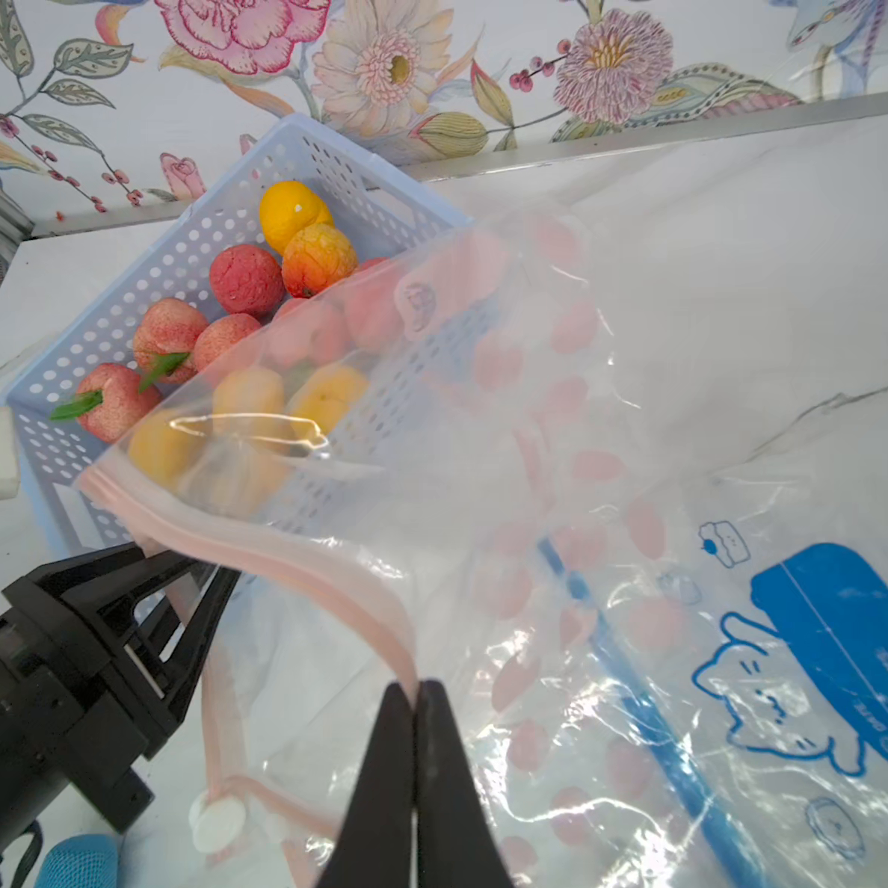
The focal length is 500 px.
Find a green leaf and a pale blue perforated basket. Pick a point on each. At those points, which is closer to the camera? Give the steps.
Green leaf: pixel (71, 91), depth ≈ 48.8 cm
Pale blue perforated basket: pixel (390, 216), depth ≈ 39.1 cm
Comparison: 39.1 < 48.8
Answer: pale blue perforated basket
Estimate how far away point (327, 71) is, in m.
0.450
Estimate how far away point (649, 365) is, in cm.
34.9
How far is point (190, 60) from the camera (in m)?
0.453
